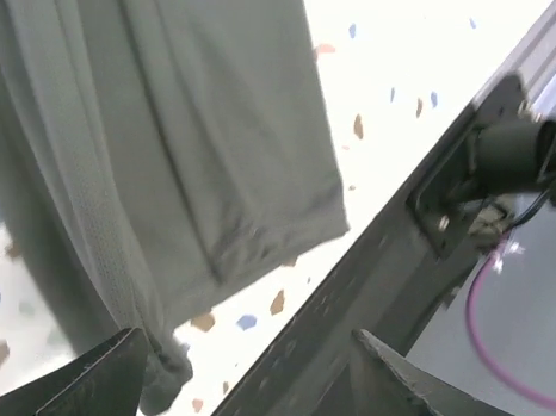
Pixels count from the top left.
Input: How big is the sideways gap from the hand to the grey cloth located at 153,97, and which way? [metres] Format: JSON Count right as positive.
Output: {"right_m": -0.052}
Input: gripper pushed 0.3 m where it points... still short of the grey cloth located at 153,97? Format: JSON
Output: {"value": false}
